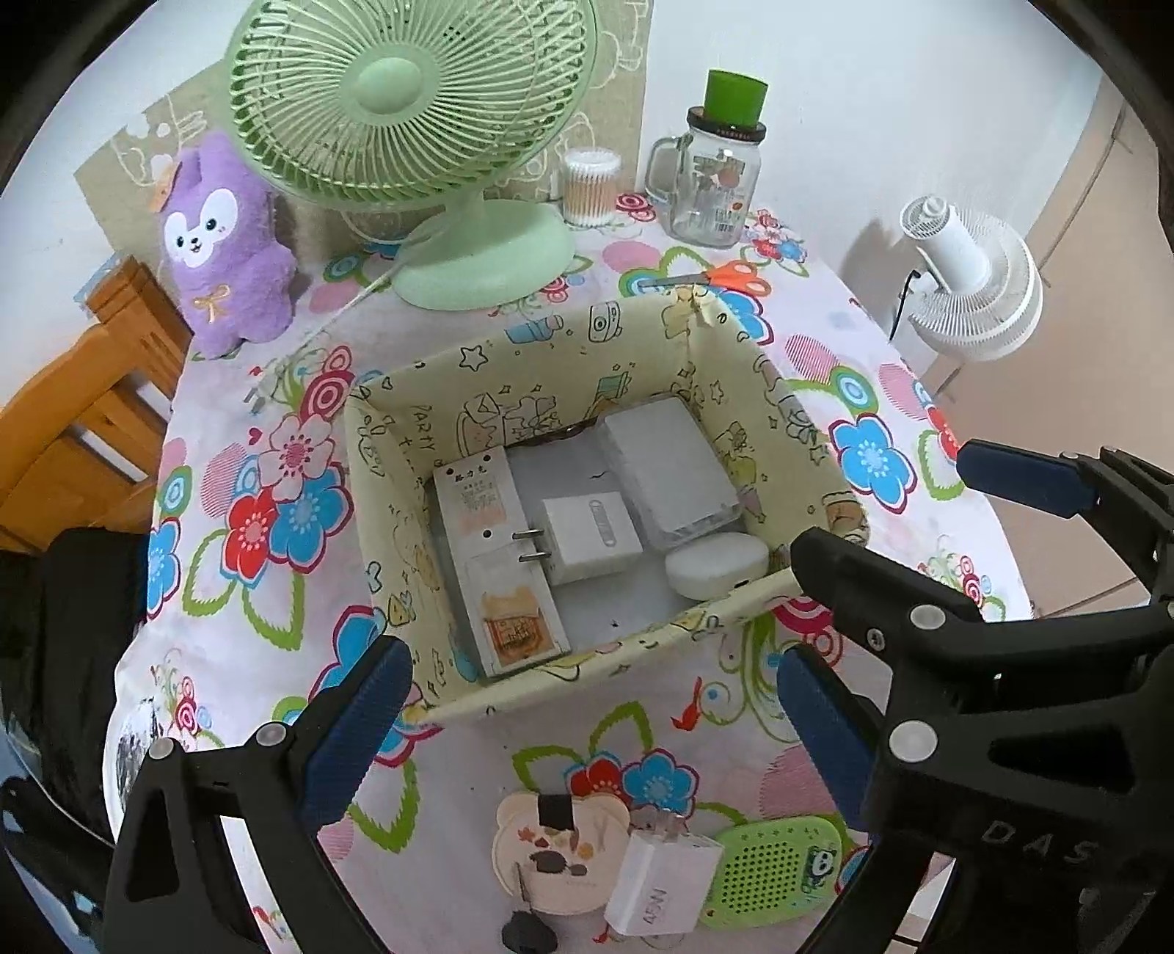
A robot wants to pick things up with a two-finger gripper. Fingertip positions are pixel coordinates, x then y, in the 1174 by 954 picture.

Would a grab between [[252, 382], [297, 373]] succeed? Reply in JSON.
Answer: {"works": true}

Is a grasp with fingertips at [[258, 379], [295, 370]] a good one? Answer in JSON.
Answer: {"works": true}

